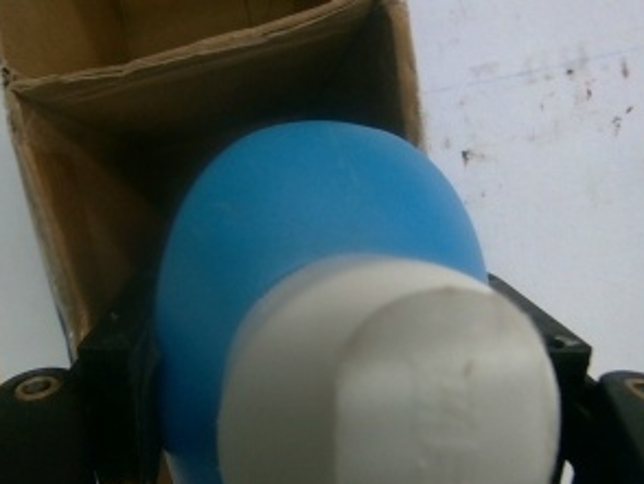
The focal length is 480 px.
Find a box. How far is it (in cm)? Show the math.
Pixel: (145, 79)
Endpoints: (25, 174), (415, 91)
Size in the image = √((415 - 25)² + (174 - 91)²) = 399 px
Real size ≈ 9.8 cm
Depth = focal length × real size / size in the image = 480 × 9.8 / 399 = 11.8 cm
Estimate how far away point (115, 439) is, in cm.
7.6
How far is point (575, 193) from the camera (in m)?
0.282
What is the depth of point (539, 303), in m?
0.288
